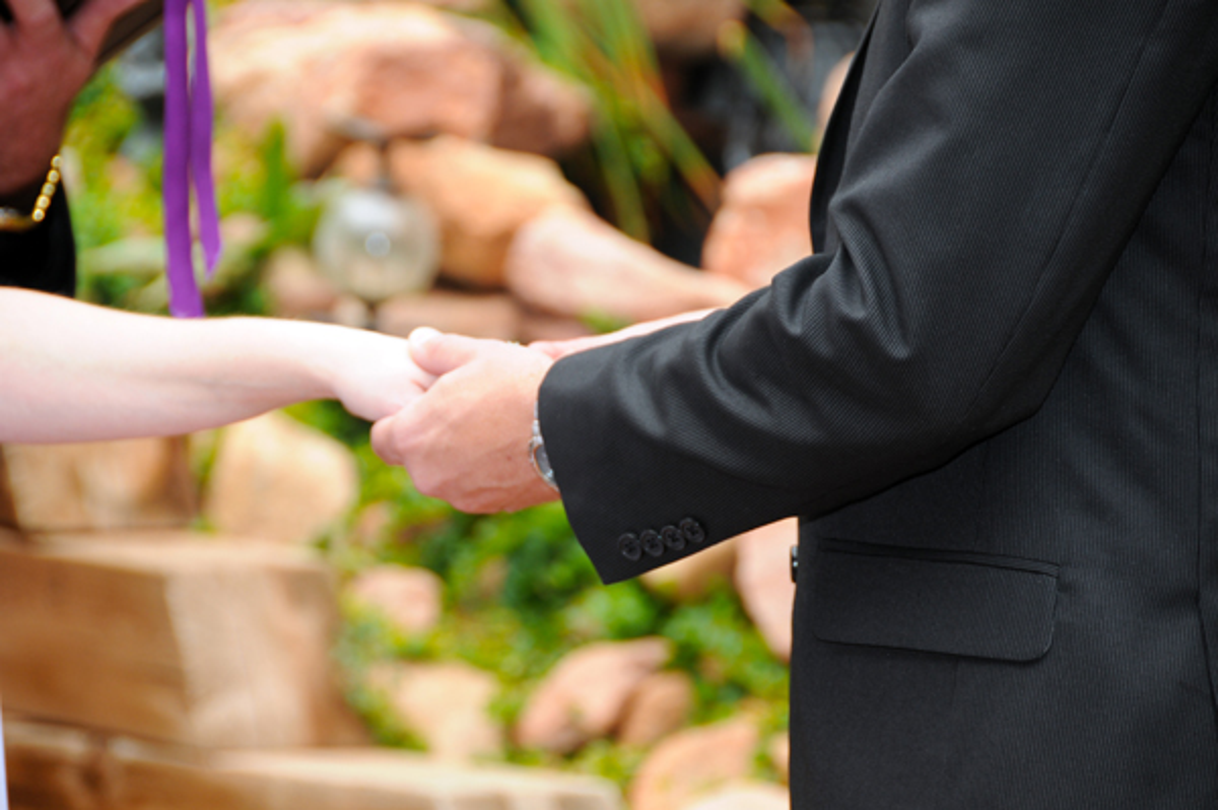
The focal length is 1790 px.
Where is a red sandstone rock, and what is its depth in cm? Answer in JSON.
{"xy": [587, 693], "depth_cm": 233.8}
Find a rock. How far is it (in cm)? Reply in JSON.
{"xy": [605, 273], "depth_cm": 304.3}
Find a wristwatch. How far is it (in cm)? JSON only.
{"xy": [540, 453], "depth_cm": 110.2}
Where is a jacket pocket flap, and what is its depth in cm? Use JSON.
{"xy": [934, 601], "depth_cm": 104.8}
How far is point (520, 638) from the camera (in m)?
2.591
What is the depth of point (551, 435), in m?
1.078
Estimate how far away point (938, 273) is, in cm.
99.9
